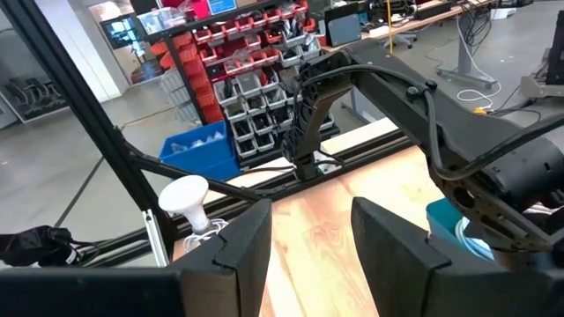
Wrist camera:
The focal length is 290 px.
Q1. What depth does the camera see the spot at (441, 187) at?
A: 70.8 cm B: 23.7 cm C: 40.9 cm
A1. B

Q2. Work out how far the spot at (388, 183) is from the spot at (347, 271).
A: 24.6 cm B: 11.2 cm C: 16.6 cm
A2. A

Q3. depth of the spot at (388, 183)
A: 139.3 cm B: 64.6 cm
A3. B

